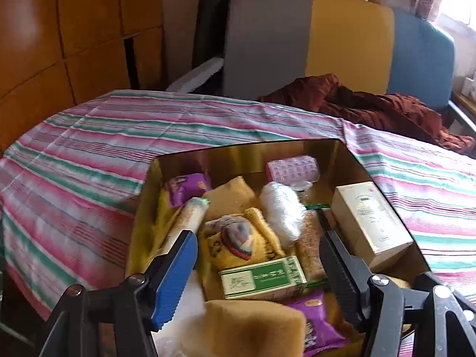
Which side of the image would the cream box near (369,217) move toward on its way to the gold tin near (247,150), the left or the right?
left
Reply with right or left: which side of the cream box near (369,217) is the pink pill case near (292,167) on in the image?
left
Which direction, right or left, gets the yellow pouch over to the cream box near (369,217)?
right
